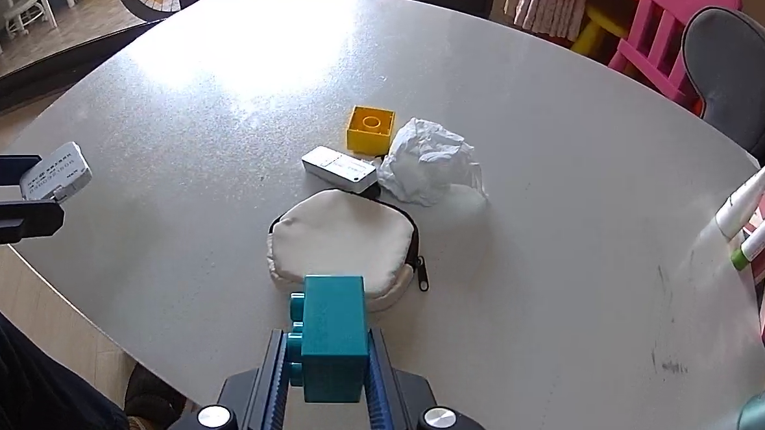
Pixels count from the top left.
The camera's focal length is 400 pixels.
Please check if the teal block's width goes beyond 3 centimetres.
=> No
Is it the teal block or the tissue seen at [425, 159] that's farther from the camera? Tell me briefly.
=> The more distant is the tissue.
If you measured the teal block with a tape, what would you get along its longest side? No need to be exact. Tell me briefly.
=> Somewhere around 4 centimetres.
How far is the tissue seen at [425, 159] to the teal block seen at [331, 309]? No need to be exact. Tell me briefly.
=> Around 16 centimetres.
